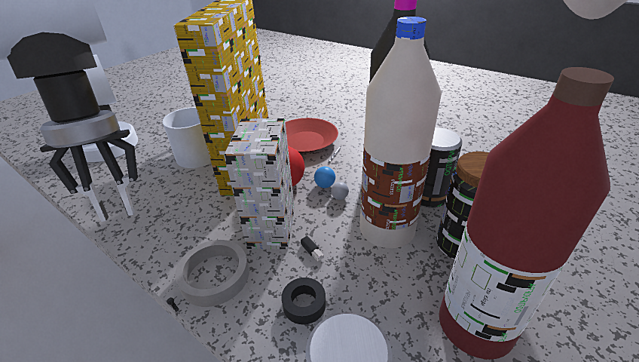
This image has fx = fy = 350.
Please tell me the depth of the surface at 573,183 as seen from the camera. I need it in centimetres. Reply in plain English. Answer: 24.5 cm, roughly.
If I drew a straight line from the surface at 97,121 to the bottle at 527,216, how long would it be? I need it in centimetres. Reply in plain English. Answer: I'd say 43.4 cm.
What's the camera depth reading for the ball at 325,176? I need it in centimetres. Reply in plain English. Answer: Roughly 61.6 cm from the viewpoint.
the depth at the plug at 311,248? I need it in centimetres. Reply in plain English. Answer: 51.1 cm, roughly.
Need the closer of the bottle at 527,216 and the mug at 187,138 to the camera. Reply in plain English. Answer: It looks like the bottle is nearer.
